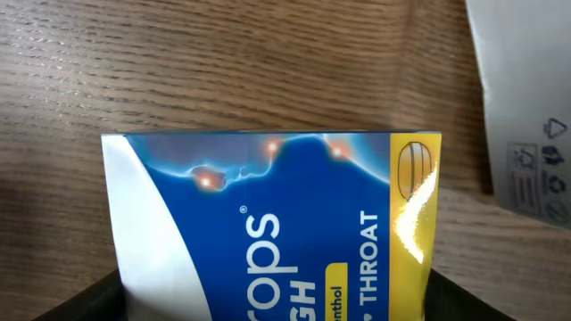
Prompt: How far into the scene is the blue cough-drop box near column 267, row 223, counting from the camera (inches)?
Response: 2.7

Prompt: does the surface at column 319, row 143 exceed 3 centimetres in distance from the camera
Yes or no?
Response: yes

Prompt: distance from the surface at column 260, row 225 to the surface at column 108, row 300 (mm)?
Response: 37

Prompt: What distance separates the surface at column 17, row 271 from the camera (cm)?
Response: 10.0

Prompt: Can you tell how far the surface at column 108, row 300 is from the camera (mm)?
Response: 64

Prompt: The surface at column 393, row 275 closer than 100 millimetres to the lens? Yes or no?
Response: yes

